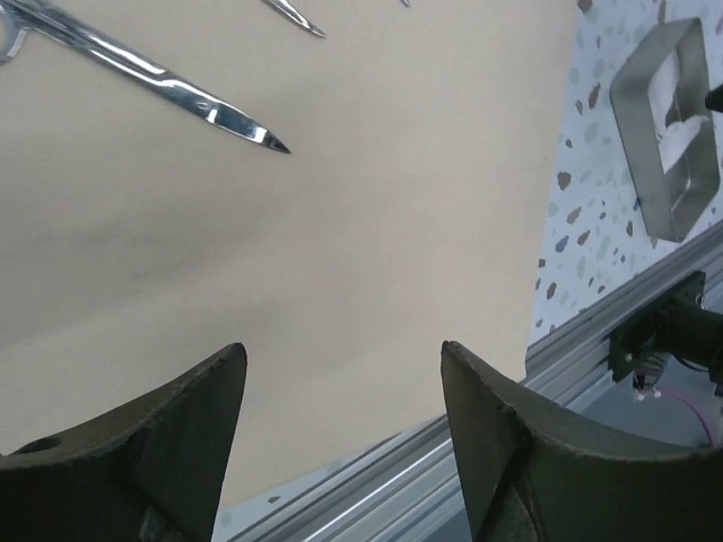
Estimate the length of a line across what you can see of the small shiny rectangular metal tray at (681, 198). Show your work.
Physical size ~ 20.1 cm
Edge pixels: (653, 28), (676, 241)
Size in the image = sqrt((676 - 653)**2 + (241 - 28)**2) = 214 px
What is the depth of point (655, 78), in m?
0.338
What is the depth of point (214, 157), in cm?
20.0
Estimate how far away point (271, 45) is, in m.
0.199
